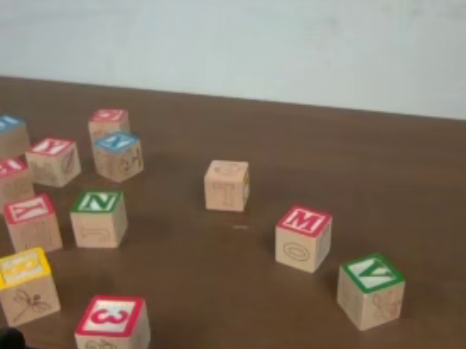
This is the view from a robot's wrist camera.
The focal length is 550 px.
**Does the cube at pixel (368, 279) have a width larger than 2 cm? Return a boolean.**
True

